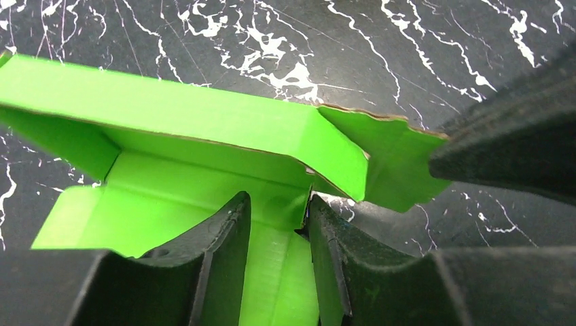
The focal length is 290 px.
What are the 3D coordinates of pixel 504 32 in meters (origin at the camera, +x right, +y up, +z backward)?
(0.158, 0.095, -0.206)

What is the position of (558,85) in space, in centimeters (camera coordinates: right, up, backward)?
(6.1, 1.8, -6.5)

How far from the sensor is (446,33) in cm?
21.0

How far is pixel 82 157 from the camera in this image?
148 millimetres

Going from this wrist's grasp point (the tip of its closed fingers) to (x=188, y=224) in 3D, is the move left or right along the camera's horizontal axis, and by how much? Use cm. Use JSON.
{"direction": "left", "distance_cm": 4.8}

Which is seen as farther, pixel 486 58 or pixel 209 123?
pixel 486 58

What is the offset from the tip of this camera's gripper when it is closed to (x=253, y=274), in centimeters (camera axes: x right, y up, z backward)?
(-1.3, -3.8, -0.1)

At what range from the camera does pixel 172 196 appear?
0.16 metres

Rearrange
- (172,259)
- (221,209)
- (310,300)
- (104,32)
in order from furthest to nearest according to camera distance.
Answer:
(104,32), (310,300), (221,209), (172,259)

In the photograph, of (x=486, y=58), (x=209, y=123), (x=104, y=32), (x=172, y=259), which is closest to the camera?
(x=172, y=259)

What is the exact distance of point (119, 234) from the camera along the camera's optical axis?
0.515 ft

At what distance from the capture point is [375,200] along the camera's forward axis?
14.4 centimetres

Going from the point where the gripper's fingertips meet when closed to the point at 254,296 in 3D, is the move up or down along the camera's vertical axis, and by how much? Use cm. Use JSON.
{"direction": "down", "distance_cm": 4.7}

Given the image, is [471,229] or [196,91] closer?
[196,91]

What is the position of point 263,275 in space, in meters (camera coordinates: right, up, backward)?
(-0.010, -0.056, -0.150)

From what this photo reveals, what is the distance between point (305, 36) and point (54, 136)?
171mm

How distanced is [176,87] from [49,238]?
133 millimetres

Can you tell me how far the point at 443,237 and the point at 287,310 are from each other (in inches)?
3.72

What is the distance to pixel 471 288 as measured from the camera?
1.21 inches

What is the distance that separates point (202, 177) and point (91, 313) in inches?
5.32

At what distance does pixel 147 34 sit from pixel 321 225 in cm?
22.0

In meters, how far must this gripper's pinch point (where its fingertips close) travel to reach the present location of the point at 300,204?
0.01

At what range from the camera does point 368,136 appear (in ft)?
0.33

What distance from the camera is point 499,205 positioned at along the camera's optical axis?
0.17 m

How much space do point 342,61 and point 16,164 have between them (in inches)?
9.42

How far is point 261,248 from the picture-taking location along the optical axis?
154 millimetres

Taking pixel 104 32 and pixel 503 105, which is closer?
pixel 503 105
